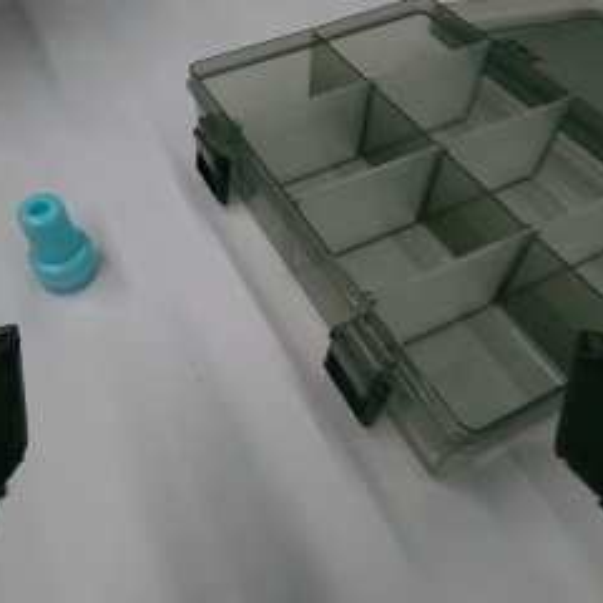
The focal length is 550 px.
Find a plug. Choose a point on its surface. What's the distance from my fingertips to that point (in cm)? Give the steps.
Where the fingertips would meet: at (278, 333), depth ≈ 11.2 cm
Plug: at (54, 242), depth ≈ 20.8 cm
Forward = object depth - fingertip depth = 20.8 - 11.2 = 9.6 cm
Right of the fingertips ≈ -7.8 cm
Down from the fingertips ≈ -2.9 cm
Total distance = sqrt(forward^2 + right^2 + down^2) = sqrt(9.6^2 + (-7.8)^2 + (-2.9)^2) = 12.7 cm
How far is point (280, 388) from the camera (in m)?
0.196
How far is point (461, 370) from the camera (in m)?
0.195
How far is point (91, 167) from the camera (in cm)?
27.2
